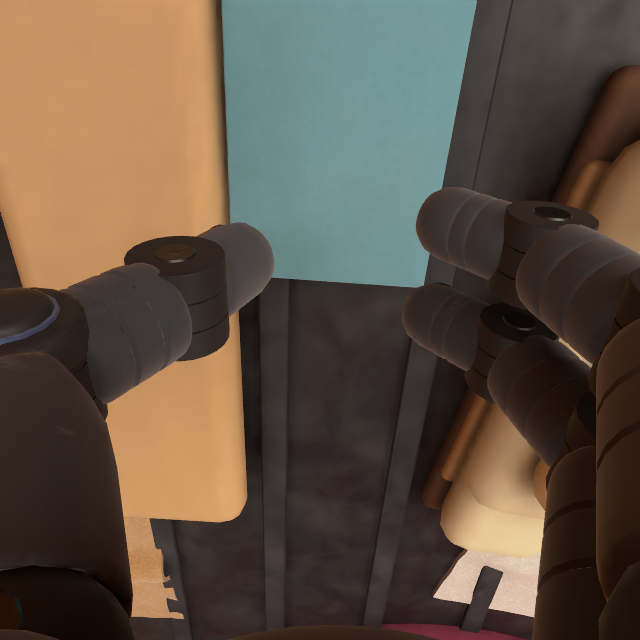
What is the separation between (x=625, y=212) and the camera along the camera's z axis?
237 mm

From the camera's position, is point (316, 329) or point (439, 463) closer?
point (316, 329)

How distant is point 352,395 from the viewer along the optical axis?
1.238 ft

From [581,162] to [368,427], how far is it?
9.19 inches

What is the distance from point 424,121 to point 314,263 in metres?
0.09

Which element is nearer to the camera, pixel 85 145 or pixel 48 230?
pixel 85 145

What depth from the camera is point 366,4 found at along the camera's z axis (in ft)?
0.71

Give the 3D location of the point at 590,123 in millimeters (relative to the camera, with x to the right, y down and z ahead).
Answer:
(141, -103, 262)

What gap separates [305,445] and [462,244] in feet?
1.00

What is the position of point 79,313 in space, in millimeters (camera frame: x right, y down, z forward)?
(-46, -1, 96)

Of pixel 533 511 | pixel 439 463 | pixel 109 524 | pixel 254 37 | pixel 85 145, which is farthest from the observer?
pixel 439 463

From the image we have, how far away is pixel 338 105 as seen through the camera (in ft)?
0.78

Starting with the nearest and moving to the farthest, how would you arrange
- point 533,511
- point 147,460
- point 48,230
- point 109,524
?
point 109,524 < point 48,230 < point 533,511 < point 147,460

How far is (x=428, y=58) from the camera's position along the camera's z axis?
22.6 cm

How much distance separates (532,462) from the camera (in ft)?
1.02

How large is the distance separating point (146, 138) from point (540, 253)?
0.20 m

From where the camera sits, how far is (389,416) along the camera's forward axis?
387mm

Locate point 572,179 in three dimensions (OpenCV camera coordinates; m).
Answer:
(0.137, -0.076, 0.273)

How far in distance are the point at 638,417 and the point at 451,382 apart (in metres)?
0.31

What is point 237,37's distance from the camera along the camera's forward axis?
0.23 meters

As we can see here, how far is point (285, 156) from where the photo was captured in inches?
9.91

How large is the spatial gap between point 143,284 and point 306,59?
16.5cm

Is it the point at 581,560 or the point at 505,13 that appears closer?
the point at 581,560
